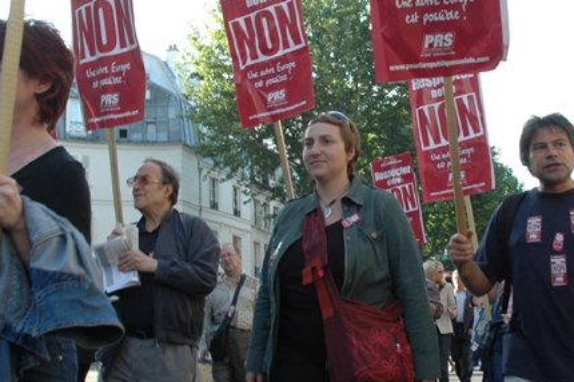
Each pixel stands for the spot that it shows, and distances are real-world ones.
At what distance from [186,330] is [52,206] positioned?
2.39m

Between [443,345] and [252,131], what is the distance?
26.7 metres

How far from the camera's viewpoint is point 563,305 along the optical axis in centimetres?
403

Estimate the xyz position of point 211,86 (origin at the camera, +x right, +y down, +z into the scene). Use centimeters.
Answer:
(-313, -437, 3949)

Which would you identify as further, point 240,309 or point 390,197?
point 240,309

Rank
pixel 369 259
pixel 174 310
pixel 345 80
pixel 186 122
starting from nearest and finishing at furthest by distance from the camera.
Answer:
pixel 369 259 → pixel 174 310 → pixel 345 80 → pixel 186 122

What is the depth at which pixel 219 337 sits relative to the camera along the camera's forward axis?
927 centimetres

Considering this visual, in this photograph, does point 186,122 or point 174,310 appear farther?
point 186,122

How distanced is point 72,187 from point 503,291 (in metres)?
2.43

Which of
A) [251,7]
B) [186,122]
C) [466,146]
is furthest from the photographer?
[186,122]

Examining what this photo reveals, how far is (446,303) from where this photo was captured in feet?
47.0

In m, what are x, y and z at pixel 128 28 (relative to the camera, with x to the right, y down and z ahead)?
(-1.18, -1.22, 7.15)

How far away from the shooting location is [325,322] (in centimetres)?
368

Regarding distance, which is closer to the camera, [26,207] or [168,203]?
[26,207]

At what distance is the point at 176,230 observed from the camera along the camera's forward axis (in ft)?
17.8

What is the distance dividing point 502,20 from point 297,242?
1494 millimetres

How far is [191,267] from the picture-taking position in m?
5.20

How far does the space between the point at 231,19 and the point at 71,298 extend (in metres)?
5.97

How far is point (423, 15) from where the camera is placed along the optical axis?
4514 millimetres

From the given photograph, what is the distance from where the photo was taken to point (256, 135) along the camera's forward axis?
1527 inches

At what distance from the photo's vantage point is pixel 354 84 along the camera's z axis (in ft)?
125

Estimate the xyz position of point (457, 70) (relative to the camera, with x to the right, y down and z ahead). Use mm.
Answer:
(823, -585, 4497)

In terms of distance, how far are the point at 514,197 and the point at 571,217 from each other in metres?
0.37
